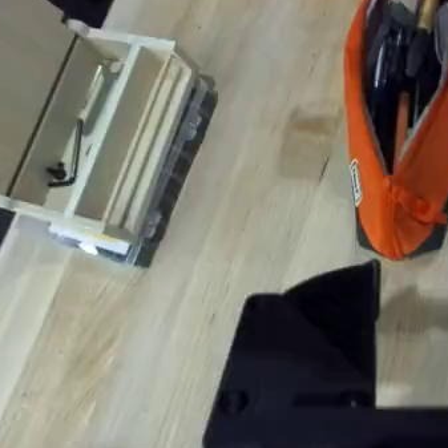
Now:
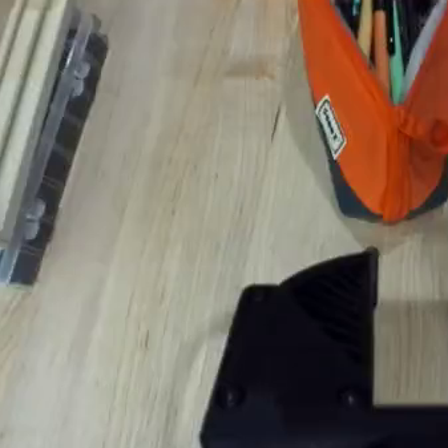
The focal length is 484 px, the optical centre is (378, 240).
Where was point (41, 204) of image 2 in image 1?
[159, 214]
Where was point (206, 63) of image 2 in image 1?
[282, 118]
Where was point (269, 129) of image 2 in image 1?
[318, 173]
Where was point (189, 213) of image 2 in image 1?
[253, 231]
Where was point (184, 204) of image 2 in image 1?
[251, 223]
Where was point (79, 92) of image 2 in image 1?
[192, 136]
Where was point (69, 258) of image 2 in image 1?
[172, 253]
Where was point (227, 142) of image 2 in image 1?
[288, 181]
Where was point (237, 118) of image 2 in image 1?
[297, 163]
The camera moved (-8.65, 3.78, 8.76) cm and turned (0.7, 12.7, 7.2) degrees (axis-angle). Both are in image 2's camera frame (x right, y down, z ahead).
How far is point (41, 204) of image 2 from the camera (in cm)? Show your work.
In image 1: (159, 214)
Lens distortion: small
Corrected for the turn = (159, 214) rotated by (-0.7, -12.7, -7.2) degrees = (12, 256)
Disparity in y = 256 - 204 = 52 px
Pixels from centre = 256 - 240 = 16 px
Depth = (focal length * move down - pixels from centre * move ahead) / disparity = (484 * 3.78 - 16 * 8.76) / 52 = (1829.52 - 140.16) / 52 = 1689.36 / 52 = 32.5 cm
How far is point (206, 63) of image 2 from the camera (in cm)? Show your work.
In image 1: (282, 118)
Lens distortion: small
Corrected for the turn = (282, 118) rotated by (-0.7, -12.7, -7.2) degrees = (148, 136)
Disparity in y = 136 - 63 = 73 px
Pixels from centre = 136 - 240 = -104 px
Depth = (focal length * move down - pixels from centre * move ahead) / disparity = (484 * 3.78 - (-104) * 8.76) / 73 = (1829.52 - (-911.04)) / 73 = 2740.56 / 73 = 37.5 cm
